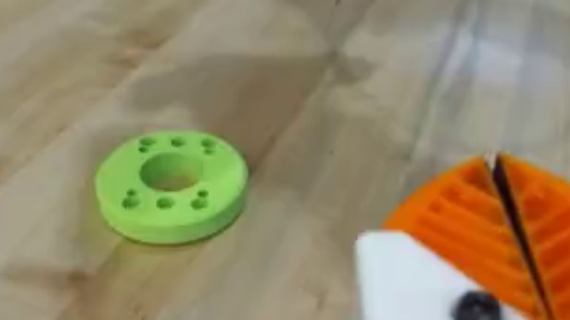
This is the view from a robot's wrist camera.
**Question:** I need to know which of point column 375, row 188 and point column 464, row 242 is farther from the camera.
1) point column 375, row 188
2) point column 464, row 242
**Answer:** 1

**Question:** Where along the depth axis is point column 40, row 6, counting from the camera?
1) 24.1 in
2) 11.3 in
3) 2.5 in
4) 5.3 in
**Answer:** 1

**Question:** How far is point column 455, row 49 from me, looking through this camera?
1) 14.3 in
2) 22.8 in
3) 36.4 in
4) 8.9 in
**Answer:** 2

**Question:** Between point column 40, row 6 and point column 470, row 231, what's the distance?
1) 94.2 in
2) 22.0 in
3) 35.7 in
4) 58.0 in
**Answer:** 2

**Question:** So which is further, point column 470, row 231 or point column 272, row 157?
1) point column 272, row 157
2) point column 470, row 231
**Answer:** 1

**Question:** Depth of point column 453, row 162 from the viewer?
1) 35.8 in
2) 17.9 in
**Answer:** 2

